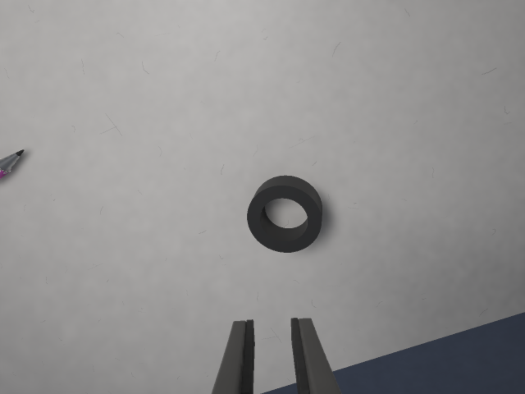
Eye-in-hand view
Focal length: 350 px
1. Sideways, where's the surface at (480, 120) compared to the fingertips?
From here, 12.3 cm right.
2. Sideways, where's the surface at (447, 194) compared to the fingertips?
From here, 11.5 cm right.
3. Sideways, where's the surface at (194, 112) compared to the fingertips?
From here, 5.0 cm left.
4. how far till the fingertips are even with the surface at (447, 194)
11.0 cm from the fingertips.
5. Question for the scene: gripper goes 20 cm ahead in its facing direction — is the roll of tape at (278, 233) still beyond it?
No
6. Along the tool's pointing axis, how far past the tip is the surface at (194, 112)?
About 13.2 cm, forward only.
